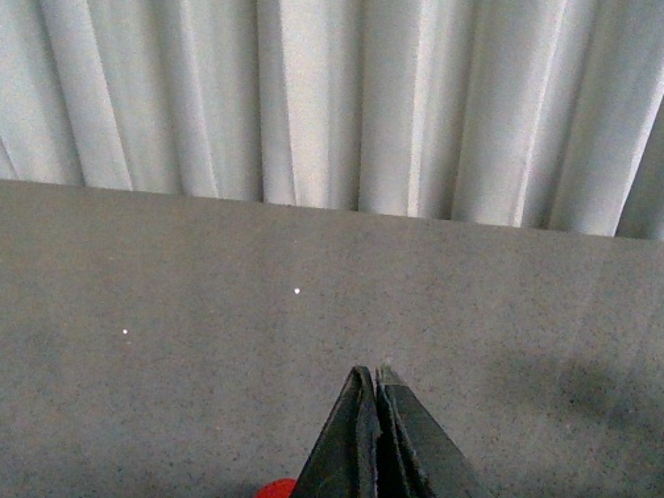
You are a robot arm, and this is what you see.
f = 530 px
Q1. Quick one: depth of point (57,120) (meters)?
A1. ~0.713 m

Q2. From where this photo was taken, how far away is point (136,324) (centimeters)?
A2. ~50.5 cm

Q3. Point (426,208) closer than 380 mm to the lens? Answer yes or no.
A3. no

